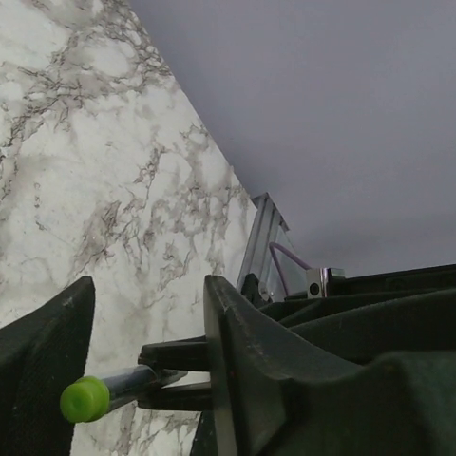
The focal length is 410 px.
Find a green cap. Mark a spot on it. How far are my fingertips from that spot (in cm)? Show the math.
Where the fingertips would meet: at (148, 284), depth ≈ 14.9 cm
Green cap: at (85, 396), depth ≈ 9.5 cm
Forward = object depth - fingertip depth = 9.5 - 14.9 = -5.4 cm
Right of the fingertips ≈ -1.2 cm
Down from the fingertips ≈ 2.0 cm
Straight-line distance = sqrt(forward^2 + right^2 + down^2) = sqrt((-5.4)^2 + (-1.2)^2 + 2.0^2) = 5.9 cm
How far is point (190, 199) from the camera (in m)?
0.547
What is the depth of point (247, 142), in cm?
70.9
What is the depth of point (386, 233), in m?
0.736
